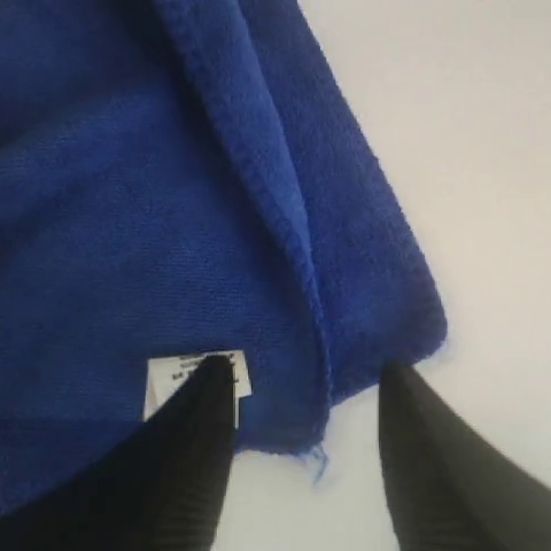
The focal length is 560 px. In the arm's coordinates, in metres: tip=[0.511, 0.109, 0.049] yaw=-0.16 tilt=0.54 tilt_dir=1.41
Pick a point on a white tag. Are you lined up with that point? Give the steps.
White tag: at (164, 385)
Going straight down, the gripper lands at: (300, 390)
Gap right in the image ≈ -0.038 m
Gap up in the image ≈ 0.001 m
Image right, in the arm's axes = (cos(yaw), sin(yaw)) = (cos(-0.16), sin(-0.16)) = (0.987, -0.159)
Image up, in the arm's axes = (-sin(yaw), cos(yaw)) = (0.159, 0.987)
Move = gap right × image right + gap up × image up = -0.038 × (0.987, -0.159) + 0.001 × (0.159, 0.987) = (-0.037, 0.007) m
New position = tip + move = (0.511, 0.109) + (-0.037, 0.007) = (0.474, 0.116) m
Distance to move = √((-0.037)² + 0.007²) = 0.038 m
Lined up (within 0.02 m)? 0.038 ≥ 0.02, so no
